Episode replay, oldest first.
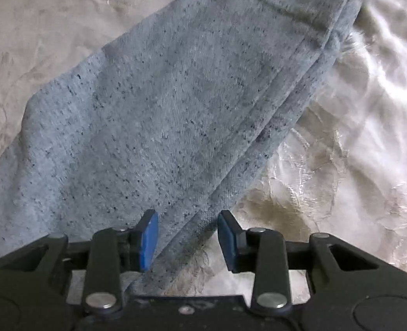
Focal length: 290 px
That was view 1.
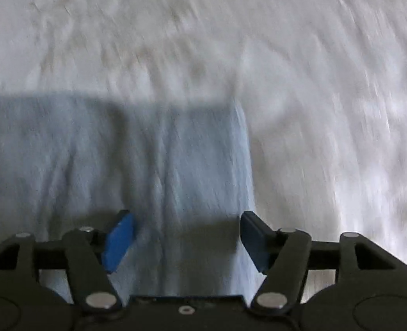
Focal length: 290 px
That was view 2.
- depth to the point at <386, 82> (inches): 8.7
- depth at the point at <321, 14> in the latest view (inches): 9.9
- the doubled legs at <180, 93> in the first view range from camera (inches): 7.2
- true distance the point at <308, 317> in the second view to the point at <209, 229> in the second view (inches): 4.8
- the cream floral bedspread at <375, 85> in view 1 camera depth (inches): 6.8
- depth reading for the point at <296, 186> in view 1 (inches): 6.8
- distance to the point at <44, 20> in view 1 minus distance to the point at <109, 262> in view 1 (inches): 8.2
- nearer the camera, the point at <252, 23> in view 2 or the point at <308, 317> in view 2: point at <308, 317> in view 2
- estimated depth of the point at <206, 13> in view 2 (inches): 10.3
